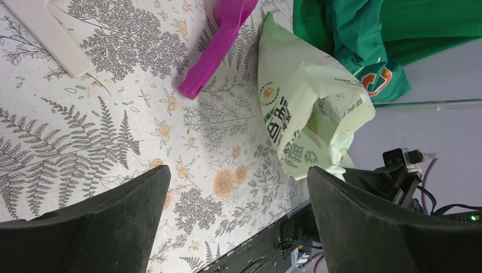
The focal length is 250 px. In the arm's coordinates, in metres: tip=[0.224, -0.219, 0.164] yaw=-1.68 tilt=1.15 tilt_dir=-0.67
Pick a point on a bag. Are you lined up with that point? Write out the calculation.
Bag: at (303, 78)
Going straight down, the gripper lands at: (122, 158)
Error right in the picture ≈ 0.131 m
Error up in the picture ≈ 0.085 m
Picture right, in the arm's axes = (cos(yaw), sin(yaw)) = (cos(-1.68), sin(-1.68)) = (-0.109, -0.994)
Picture up, in the arm's axes = (-sin(yaw), cos(yaw)) = (0.994, -0.109)
Move = error right × picture right + error up × picture up = 0.131 × (-0.109, -0.994) + 0.085 × (0.994, -0.109) = (0.070, -0.139) m
Goal = tip + move = (0.224, -0.219) + (0.070, -0.139) = (0.294, -0.358) m
Distance to move = √(0.070² + (-0.139)²) = 0.156 m
Lined up (within 0.02 m)? 0.156 ≥ 0.02, so no
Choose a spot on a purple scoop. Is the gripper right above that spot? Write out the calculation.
Purple scoop: at (226, 15)
Going straight down, the gripper lands at: (122, 158)
Error right in the picture ≈ 0.116 m
Error up in the picture ≈ 0.182 m
Picture right, in the arm's axes = (cos(yaw), sin(yaw)) = (cos(-1.68), sin(-1.68)) = (-0.109, -0.994)
Picture up, in the arm's axes = (-sin(yaw), cos(yaw)) = (0.994, -0.109)
Move = error right × picture right + error up × picture up = 0.116 × (-0.109, -0.994) + 0.182 × (0.994, -0.109) = (0.168, -0.135) m
Goal = tip + move = (0.224, -0.219) + (0.168, -0.135) = (0.392, -0.354) m
Distance to move = √(0.168² + (-0.135)²) = 0.216 m
Lined up (within 0.02 m)? 0.216 ≥ 0.02, so no
